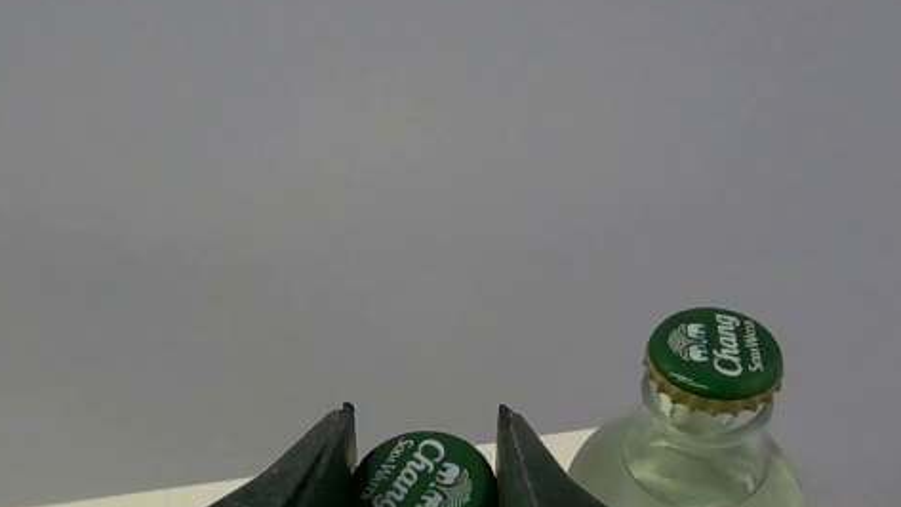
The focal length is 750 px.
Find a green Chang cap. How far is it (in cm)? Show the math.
Location: (713, 359)
Opposite edges: (649, 347), (782, 373)
Apparent span = √((782 − 649)² + (373 − 347)²) = 136 px
True span ≈ 2.7 cm
Distance from the camera = focal length × true span ÷ apparent span = 750 × 2.7 ÷ 136 = 14.9 cm
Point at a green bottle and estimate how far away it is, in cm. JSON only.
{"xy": [692, 469], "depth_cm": 16.5}
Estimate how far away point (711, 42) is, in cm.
35.8
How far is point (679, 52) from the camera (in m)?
0.360
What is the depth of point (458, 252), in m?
0.432
